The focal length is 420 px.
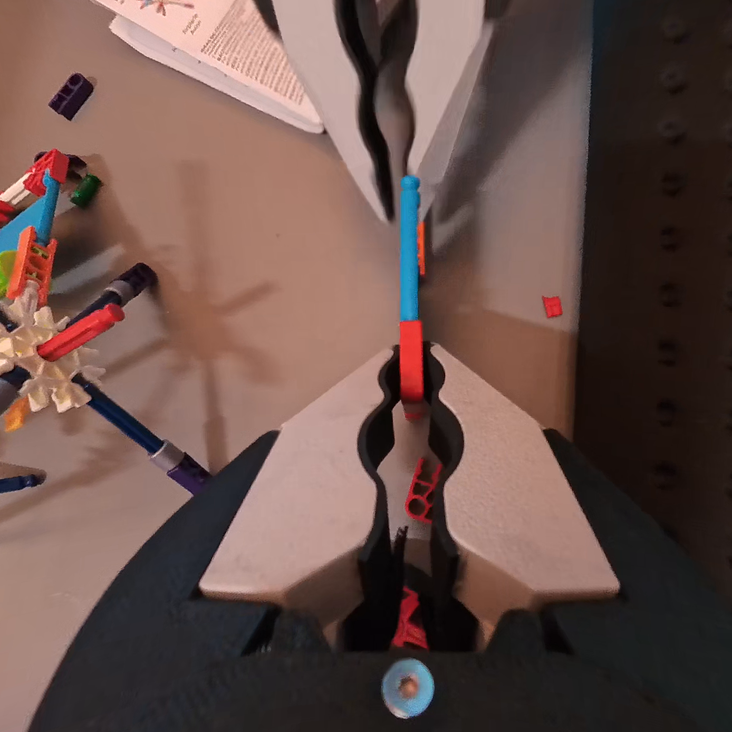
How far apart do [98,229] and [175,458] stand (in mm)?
134

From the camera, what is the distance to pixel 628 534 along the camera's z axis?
6.5cm

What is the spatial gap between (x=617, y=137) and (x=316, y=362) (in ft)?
0.503

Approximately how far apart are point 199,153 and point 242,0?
2.87 inches

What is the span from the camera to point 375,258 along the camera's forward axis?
0.650 ft

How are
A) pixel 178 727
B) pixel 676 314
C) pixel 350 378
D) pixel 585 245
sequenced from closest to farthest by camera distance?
pixel 178 727 → pixel 350 378 → pixel 676 314 → pixel 585 245

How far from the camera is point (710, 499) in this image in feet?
0.415

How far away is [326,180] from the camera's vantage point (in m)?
0.213

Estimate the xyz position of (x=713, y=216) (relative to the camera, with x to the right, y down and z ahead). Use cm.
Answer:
(12.9, -5.5, 14.7)

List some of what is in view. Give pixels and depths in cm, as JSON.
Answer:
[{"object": "red connector", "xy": [411, 363], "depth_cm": 12.0}, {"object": "blue rod", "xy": [408, 248], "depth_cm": 12.9}, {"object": "dark perforated strip", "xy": [728, 380], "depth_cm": 13.3}]

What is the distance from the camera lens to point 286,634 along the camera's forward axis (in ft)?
0.186

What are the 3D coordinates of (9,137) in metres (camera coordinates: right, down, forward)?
(-0.189, -0.121, 0.262)

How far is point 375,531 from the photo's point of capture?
7.1 centimetres

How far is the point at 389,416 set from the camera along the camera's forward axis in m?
0.104

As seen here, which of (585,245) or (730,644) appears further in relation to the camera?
(585,245)

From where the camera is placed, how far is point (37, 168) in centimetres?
23.0

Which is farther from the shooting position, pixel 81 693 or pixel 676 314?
pixel 676 314

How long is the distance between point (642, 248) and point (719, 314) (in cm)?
3.5
